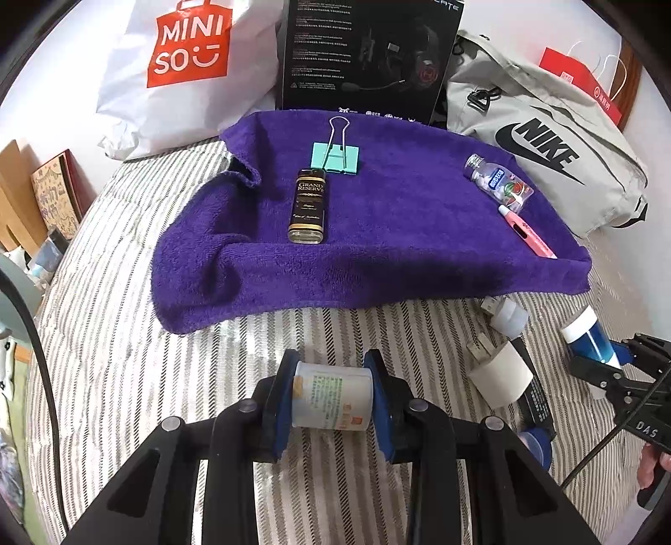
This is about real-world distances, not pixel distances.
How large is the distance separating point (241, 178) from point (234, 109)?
0.522 ft

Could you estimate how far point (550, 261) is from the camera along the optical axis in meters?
0.14

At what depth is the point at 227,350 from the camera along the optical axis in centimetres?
13.0

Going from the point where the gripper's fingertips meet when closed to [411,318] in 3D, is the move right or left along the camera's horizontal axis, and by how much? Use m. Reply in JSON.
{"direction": "right", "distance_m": 0.048}

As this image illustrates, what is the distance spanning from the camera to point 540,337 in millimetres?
152

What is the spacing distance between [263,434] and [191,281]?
77mm

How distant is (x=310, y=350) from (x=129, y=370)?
0.368ft

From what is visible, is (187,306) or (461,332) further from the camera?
(461,332)

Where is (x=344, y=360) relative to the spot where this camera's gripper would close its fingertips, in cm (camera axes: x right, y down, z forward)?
(0.7, 0.2, 0.3)

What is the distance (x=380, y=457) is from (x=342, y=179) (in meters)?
0.21

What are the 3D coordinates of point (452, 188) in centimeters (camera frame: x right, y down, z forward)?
(12.4, -10.5, 22.9)

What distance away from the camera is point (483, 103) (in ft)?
0.78

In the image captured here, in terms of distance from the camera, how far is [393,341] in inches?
5.60

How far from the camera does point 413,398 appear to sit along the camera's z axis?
8.3cm

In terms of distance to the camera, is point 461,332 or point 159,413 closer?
point 159,413

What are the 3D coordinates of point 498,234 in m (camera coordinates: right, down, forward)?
(0.157, -0.053, 0.202)

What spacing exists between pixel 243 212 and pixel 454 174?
233 millimetres

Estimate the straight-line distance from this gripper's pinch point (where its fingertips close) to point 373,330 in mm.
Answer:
30

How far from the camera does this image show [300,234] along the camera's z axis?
0.525ft

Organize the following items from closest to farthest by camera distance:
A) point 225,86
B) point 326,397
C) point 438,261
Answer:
point 326,397
point 438,261
point 225,86

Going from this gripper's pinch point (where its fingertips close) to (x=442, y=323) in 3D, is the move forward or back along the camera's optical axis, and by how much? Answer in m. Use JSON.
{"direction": "forward", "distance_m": 0.021}

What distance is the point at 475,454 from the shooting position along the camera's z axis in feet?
0.20

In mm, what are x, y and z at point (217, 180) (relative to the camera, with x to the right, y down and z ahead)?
(-70, -68, 137)

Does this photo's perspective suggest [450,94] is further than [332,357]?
Yes

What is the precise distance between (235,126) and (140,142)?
130 millimetres

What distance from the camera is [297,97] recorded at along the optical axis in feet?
0.84

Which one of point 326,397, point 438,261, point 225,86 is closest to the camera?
point 326,397
